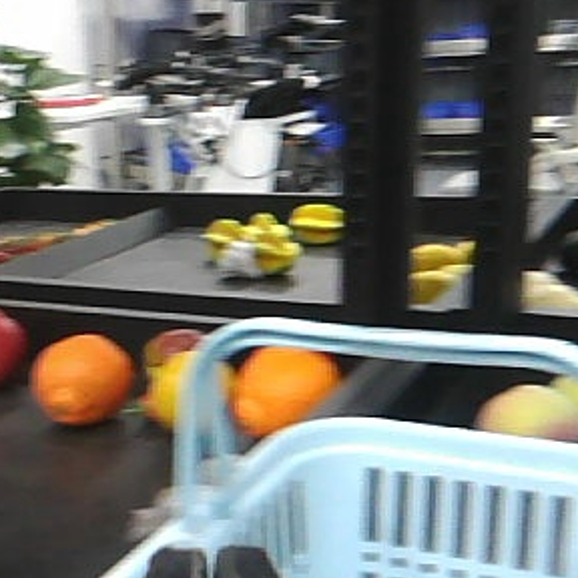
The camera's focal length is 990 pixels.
- The basket at (478, 572) stays put; if you carried the orange at (81, 374) there, would you move it right or left across the image?
- Right.
- To reach the orange at (81, 374), which vertical direction in the picture must the basket at (478, 572) travel?
- Up.
- Looking at the basket at (478, 572), would the orange at (81, 374) have to come closer to the camera or go farther from it to end up there?
- Closer.
